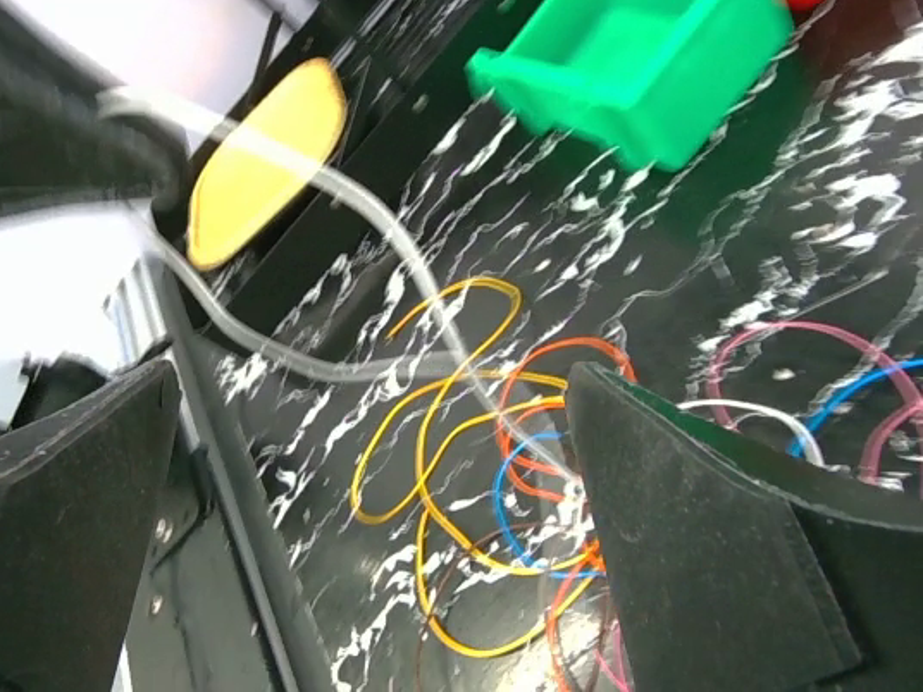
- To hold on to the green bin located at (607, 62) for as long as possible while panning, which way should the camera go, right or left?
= right
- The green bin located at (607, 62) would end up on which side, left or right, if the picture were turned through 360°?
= right
